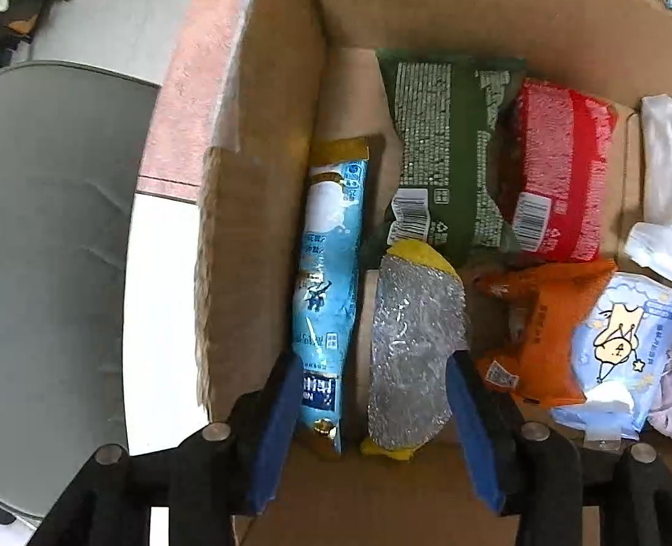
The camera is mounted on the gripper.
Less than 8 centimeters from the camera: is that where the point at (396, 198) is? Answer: nope
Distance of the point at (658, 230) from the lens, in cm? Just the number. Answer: 14.8
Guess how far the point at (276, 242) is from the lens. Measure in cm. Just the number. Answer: 16.4
